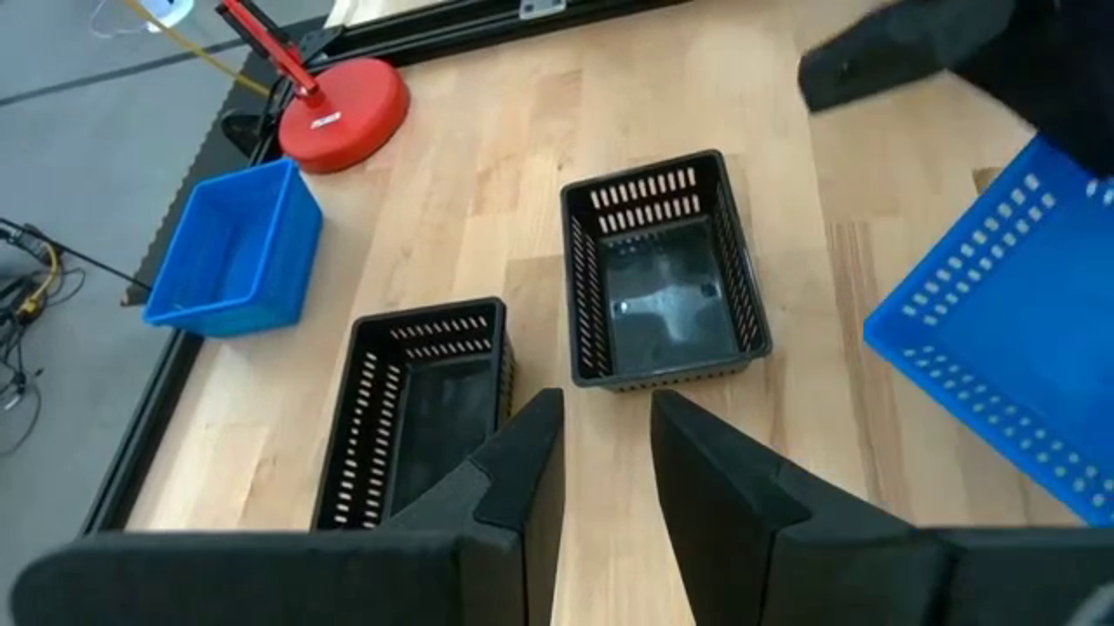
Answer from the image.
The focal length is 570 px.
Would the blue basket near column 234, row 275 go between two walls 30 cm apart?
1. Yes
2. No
1
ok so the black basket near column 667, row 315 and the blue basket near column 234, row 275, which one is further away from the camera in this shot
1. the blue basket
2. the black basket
1
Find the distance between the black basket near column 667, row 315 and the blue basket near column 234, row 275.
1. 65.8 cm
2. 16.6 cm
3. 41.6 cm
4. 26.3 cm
3
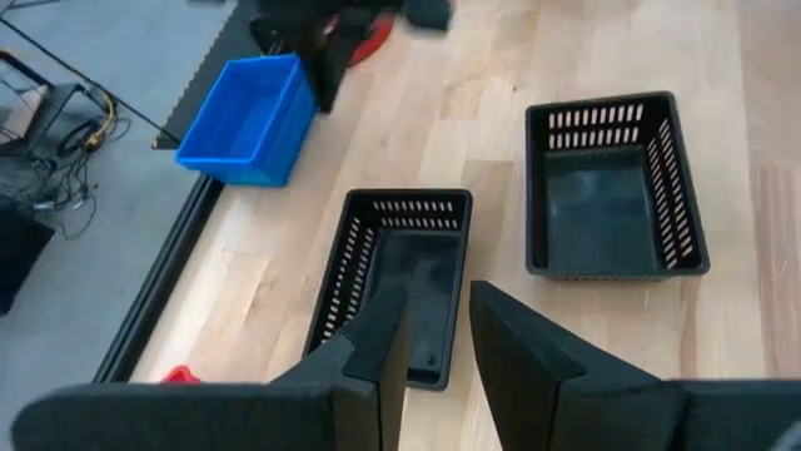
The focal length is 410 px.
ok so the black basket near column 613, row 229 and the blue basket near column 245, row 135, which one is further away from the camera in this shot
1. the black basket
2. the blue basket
2
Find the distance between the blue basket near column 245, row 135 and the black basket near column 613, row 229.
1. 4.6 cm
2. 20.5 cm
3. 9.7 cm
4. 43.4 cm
4
